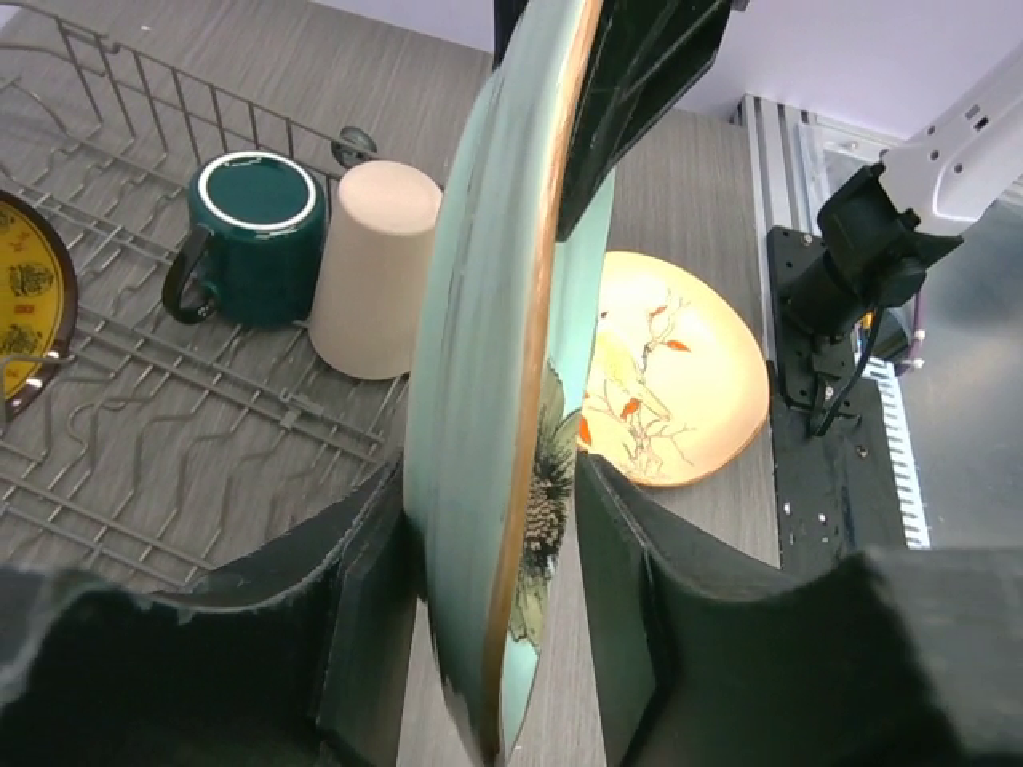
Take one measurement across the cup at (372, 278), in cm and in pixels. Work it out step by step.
Real size ≈ 14.4 cm
Edges: (354, 375), (395, 162)
Apparent size = √((395 − 354)² + (375 − 162)²) = 217 px
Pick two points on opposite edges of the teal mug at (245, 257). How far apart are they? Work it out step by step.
Real size ≈ 11.5 cm
Edges: (233, 320), (266, 152)
Apparent size = √((266 − 233)² + (320 − 152)²) = 171 px
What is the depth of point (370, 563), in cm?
8.2
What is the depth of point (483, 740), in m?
0.10
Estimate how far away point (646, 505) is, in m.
0.10
